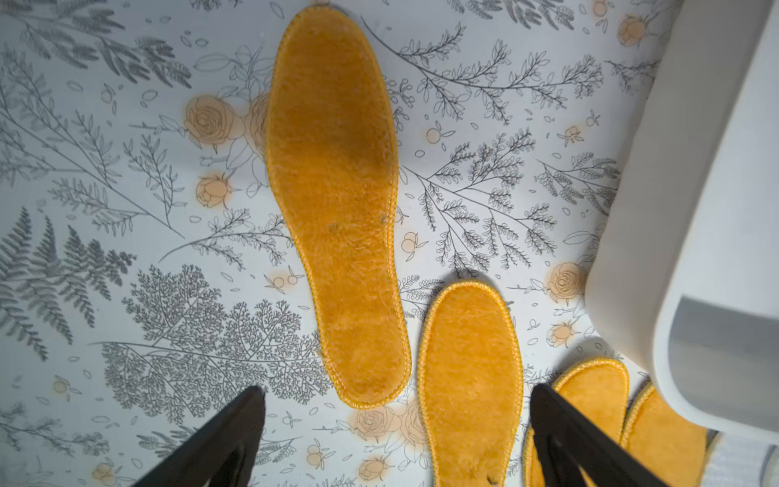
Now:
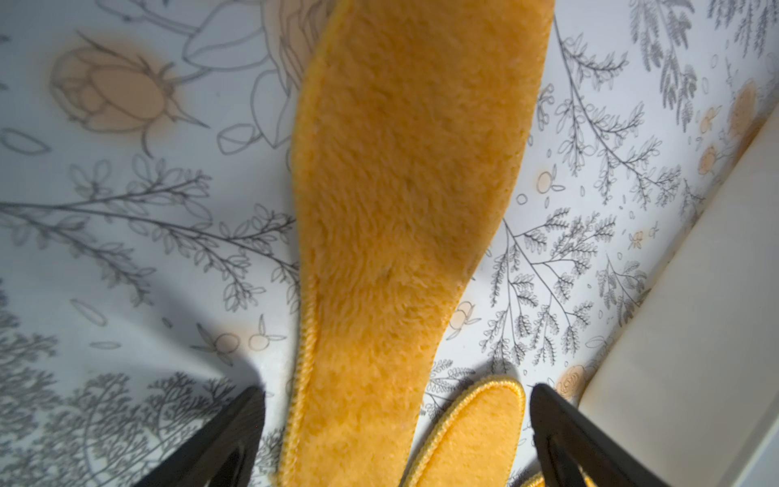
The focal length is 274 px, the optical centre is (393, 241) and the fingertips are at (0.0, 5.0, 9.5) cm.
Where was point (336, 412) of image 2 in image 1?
[337, 309]
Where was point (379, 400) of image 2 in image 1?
[362, 300]
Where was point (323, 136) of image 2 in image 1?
[279, 172]
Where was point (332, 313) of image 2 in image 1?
[310, 252]
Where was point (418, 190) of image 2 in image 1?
[333, 178]
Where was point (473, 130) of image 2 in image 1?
[352, 134]
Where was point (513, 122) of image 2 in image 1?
[374, 116]
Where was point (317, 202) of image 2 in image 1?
[285, 203]
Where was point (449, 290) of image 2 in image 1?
[377, 224]
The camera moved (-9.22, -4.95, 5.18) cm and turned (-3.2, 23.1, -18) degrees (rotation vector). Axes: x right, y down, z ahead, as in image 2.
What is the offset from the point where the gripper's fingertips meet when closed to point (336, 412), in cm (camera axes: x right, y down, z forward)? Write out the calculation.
Match in image 1: (337, 309)
Lens distortion: small
With the camera's turn undone = (337, 309) rotated by (3.2, -23.1, 18) degrees = (186, 261)
Shift in y = 261 − 412 = -151 px
Pixels from centre = 261 − 241 = 20 px
Depth = (focal length × move down − pixels from centre × move ahead) / shift = (274 × (-4.95) − 20 × 5.18) / (-151) = (-1356.3 − 103.6) / (-151) = -1459.9 / (-151) = 9.7 cm
Right of the camera ≈ -2.0 cm
Down from the camera ≈ 5.7 cm
From the fingertips = (right, down, depth) − fingertips = (-2.0, 5.7, 9.7) − (0.0, 5.0, 9.5) = (-2.0, 0.7, 0.2) cm
Would closing now pinch that exact spot? maybe
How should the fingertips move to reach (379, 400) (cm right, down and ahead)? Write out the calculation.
Match in image 1: (362, 300)
Lens distortion: small
With the camera's turn undone = (362, 300) rotated by (3.2, -23.1, 18) degrees = (223, 259)
Shift in x = 223 − 379 = -156 px
Pixels from centre = 223 − 393 = -170 px
Depth = (focal length × move right − pixels from centre × move ahead) / shift = (274 × (-9.22) − (-170) × 5.18) / (-156) = (-2526.28 − (-880.6)) / (-156) = -1645.68 / (-156) = 10.5 cm
Right of the camera ≈ -0.5 cm
Down from the camera ≈ 5.7 cm
From the fingertips = (right, down, depth) − fingertips = (-0.5, 5.7, 10.5) − (0.0, 5.0, 9.5) = (-0.5, 0.7, 1.0) cm
Would closing now pinch that exact spot? maybe
